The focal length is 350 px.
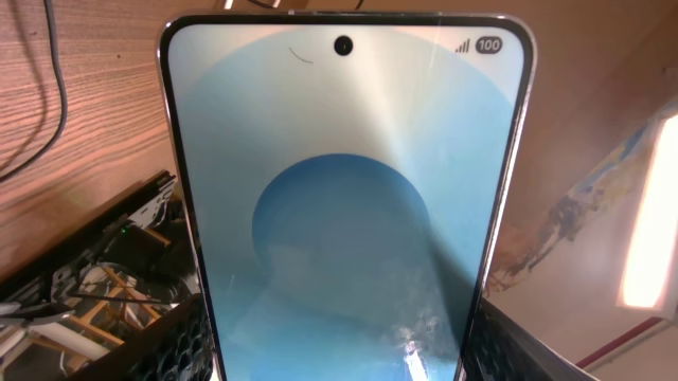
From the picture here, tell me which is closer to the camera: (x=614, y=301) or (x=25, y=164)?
(x=25, y=164)

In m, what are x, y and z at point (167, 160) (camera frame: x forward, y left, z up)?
(0.569, 0.286, 0.052)

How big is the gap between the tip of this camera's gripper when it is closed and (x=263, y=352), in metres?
0.024

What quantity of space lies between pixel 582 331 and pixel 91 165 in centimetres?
293.2

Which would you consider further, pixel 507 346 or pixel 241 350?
pixel 241 350

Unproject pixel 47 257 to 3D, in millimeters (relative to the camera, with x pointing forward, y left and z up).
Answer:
(396, 341, -77)

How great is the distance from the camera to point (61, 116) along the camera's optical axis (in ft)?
0.969

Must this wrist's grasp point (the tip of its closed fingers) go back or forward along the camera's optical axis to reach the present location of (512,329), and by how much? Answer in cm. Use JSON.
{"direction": "back", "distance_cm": 2.4}

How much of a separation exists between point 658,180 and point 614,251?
1.754 ft

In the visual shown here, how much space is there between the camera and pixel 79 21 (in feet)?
0.866

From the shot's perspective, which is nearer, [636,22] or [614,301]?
[636,22]

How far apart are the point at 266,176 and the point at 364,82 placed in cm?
2.9

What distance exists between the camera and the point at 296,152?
2.86 inches

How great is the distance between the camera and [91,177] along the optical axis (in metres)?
0.396

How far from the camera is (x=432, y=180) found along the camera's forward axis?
2.92 inches

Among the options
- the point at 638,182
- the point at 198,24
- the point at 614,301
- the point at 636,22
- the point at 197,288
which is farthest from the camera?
the point at 614,301

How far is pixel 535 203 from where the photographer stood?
86.6 cm

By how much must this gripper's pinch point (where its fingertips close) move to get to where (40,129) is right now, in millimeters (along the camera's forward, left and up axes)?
(194, 253, 87)

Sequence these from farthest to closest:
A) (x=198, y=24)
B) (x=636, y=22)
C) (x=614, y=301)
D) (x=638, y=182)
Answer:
(x=614, y=301)
(x=638, y=182)
(x=636, y=22)
(x=198, y=24)

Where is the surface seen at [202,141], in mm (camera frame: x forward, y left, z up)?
(72, 29, 11)

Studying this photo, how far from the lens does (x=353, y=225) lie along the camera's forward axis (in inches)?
3.14

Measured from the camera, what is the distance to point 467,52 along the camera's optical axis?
65 mm

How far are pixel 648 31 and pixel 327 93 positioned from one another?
883mm

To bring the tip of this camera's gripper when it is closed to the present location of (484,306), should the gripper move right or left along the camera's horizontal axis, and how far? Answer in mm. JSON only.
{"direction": "right", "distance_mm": 36}

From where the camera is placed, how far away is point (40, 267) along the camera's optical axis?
38.7 centimetres

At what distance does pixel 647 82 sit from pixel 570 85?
138 mm

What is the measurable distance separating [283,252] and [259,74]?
41mm
